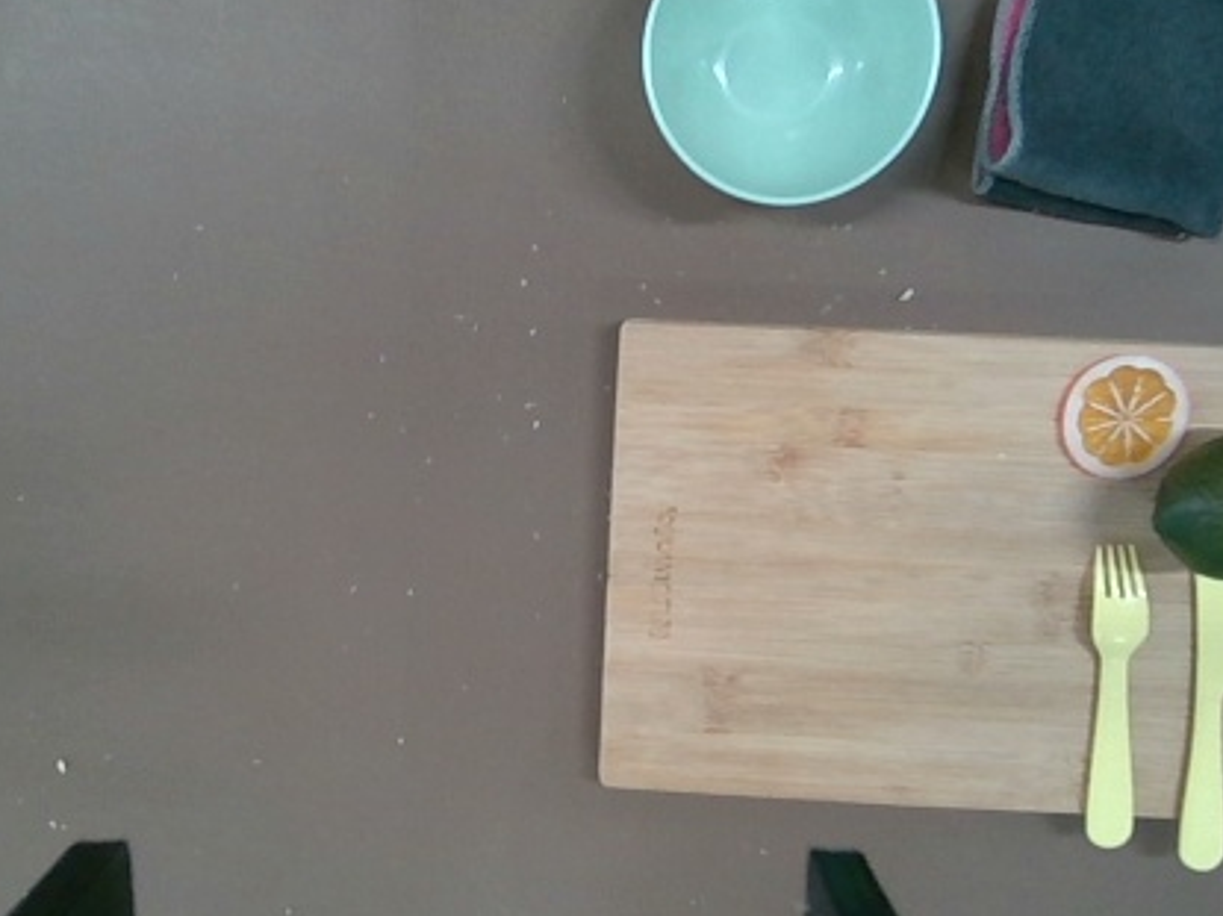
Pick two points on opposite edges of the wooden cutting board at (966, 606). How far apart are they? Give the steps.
Physical size ≈ 23.8 cm
Opposite edges: (957, 809), (979, 335)
Size in pixels = √((979 − 957)² + (809 − 335)²) = 475 px
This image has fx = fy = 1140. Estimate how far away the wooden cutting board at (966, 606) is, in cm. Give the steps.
Distance from the camera = focal length × physical size ÷ size in pixels = 1140 × 23.8 ÷ 475 = 57.1 cm
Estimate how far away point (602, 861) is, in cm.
60.6
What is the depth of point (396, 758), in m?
0.600
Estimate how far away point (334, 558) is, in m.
0.576
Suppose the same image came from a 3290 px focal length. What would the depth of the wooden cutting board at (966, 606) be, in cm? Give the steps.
Distance from the camera = focal length × physical size ÷ size in pixels = 3290 × 23.8 ÷ 475 = 164.8 cm
